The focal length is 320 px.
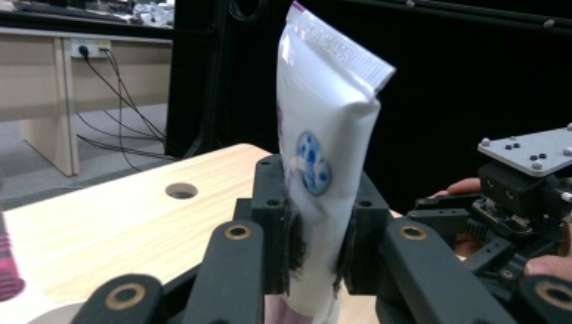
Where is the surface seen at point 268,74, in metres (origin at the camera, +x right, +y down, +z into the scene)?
(-0.076, -0.372, 1.365)

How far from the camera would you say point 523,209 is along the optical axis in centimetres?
23.7

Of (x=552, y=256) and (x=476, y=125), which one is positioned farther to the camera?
(x=476, y=125)

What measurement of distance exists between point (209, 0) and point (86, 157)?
1111 millimetres

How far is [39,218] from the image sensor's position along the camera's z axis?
1.265 feet

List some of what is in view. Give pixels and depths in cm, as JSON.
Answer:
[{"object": "tube", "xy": [324, 151], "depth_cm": 6.9}]

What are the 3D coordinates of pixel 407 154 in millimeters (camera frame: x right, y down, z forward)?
(448, -28, 1196)

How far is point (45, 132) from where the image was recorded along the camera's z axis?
159.3cm

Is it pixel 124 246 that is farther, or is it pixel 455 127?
pixel 455 127

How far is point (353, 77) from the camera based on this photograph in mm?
65

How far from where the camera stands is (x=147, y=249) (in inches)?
14.80

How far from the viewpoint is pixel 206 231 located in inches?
16.77

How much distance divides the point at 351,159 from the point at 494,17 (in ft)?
3.846

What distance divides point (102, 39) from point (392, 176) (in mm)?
1385

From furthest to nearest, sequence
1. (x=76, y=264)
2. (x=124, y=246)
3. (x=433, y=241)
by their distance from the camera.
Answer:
(x=124, y=246), (x=76, y=264), (x=433, y=241)

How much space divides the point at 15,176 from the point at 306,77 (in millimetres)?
1916

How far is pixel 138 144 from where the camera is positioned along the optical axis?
199.0cm

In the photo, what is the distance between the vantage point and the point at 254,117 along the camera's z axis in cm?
146.3
